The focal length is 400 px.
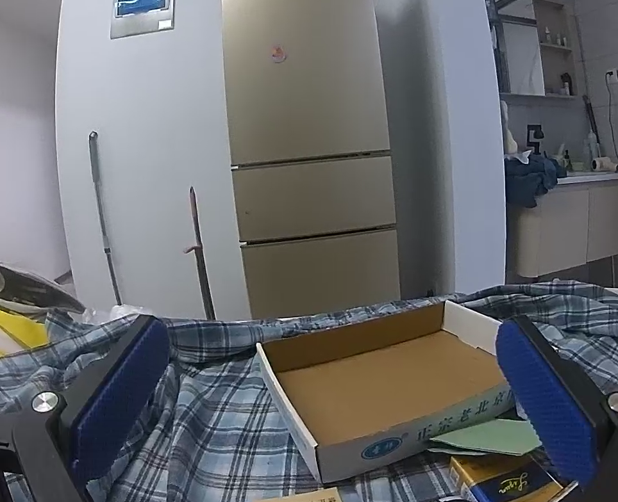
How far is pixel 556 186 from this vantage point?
137.5cm

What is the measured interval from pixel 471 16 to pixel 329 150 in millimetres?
802

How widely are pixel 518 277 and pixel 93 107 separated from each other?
210.5cm

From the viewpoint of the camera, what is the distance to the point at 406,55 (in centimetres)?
156.5

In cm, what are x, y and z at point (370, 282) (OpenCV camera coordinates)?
(20.9, 10.8, 133.2)

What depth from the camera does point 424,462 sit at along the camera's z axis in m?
0.260

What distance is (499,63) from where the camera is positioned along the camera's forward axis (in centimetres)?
165.9

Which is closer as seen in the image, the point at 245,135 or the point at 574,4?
the point at 245,135

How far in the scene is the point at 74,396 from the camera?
75 millimetres

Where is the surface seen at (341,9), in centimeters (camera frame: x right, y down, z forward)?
(9.9, -79.4, 112.6)

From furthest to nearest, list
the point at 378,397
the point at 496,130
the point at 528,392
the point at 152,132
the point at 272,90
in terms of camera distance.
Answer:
1. the point at 152,132
2. the point at 496,130
3. the point at 272,90
4. the point at 378,397
5. the point at 528,392

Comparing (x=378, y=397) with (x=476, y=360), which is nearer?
(x=378, y=397)

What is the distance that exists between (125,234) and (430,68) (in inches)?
59.71

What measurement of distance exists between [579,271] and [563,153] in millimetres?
740

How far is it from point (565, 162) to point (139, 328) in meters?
2.283

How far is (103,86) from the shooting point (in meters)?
1.543

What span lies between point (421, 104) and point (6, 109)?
3123mm

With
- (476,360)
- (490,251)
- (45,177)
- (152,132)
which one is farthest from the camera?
(45,177)

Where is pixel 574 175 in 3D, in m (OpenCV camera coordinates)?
(1.203, -0.312, 1.475)

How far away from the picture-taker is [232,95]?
3.791 feet

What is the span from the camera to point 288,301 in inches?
51.86

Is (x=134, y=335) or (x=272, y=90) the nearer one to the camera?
(x=134, y=335)

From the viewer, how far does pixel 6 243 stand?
2.448 metres
